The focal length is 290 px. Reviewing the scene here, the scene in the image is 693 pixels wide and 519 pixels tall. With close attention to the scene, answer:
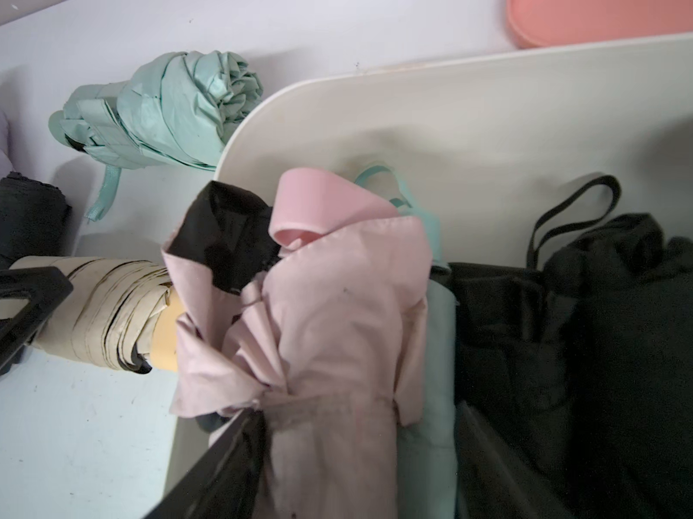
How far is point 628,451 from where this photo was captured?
0.093 m

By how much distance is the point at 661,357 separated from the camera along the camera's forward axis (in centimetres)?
9.3

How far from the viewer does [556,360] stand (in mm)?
105

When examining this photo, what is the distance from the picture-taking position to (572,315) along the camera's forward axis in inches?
4.23

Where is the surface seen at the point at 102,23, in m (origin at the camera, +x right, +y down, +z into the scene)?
(-0.271, -0.245, 0.332)

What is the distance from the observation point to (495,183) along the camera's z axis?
0.563 ft

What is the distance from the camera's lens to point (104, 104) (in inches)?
7.50

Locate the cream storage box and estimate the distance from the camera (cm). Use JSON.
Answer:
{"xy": [435, 113], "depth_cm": 14.3}

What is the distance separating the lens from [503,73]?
4.61 inches

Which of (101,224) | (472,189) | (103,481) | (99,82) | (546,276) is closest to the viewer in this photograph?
(546,276)

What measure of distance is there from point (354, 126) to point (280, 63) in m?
0.138

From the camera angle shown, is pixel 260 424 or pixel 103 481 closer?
pixel 260 424

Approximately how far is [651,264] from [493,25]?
18.0cm

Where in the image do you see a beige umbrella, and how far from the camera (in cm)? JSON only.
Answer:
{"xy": [106, 309], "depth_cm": 19.7}

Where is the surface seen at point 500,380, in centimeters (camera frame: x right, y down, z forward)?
(5.8, 4.2, 10.7)

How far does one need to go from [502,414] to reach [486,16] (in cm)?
23.5

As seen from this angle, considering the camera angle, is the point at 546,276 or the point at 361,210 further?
the point at 546,276

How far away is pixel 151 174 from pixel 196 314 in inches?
9.44

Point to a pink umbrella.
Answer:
[336,336]

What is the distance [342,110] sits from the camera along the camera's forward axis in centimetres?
14.7
